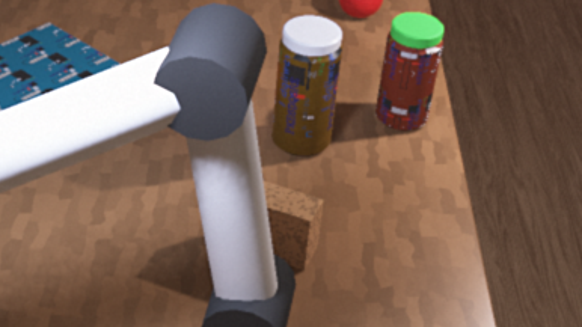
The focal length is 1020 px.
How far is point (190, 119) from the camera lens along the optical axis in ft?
2.247

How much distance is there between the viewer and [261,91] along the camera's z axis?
4.107ft

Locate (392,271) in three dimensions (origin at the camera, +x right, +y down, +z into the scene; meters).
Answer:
(0.101, 0.108, 1.017)

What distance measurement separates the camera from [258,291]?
31.34 inches

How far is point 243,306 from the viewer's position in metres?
0.792

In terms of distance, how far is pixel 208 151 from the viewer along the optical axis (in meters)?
0.712

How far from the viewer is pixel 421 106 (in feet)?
3.889

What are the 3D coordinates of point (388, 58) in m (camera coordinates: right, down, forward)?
(0.110, -0.120, 1.162)

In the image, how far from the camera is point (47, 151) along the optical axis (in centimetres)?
66.7

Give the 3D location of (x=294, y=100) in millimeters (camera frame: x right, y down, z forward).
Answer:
(4, -68, 1103)

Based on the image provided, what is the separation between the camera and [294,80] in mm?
1089

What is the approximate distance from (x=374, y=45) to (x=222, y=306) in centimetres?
64.2

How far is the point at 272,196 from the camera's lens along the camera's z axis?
0.992 meters
